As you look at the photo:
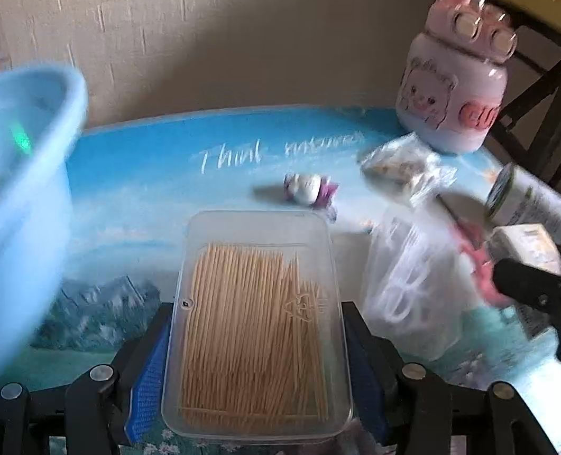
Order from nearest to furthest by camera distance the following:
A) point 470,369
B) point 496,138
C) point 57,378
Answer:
point 57,378, point 470,369, point 496,138

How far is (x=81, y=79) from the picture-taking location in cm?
13.2

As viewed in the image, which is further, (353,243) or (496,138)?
(496,138)

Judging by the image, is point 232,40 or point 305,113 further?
point 232,40

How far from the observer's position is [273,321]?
0.368 ft

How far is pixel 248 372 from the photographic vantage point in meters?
0.100

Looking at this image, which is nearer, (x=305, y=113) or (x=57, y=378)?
(x=57, y=378)

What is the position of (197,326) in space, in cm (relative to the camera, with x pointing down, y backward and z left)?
(3.5, -10.8, 2.9)

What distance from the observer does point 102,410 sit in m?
0.058

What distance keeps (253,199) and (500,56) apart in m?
0.241

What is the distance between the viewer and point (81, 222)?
188 millimetres

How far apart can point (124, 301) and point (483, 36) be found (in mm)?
318

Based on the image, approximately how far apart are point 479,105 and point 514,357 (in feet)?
0.673

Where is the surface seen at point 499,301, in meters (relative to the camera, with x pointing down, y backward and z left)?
(0.048, -0.173, -0.143)

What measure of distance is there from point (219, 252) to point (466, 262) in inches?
6.43

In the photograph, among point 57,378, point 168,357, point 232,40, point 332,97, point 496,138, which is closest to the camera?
point 168,357

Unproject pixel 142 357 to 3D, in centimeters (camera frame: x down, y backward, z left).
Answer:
(3.6, -7.8, 3.7)

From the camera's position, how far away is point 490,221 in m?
0.223

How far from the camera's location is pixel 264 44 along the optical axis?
676 mm

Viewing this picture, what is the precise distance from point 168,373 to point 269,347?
3.6 centimetres

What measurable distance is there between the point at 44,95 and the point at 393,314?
23.8 cm

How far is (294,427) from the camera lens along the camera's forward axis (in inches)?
3.59

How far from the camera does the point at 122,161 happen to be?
23.4 centimetres
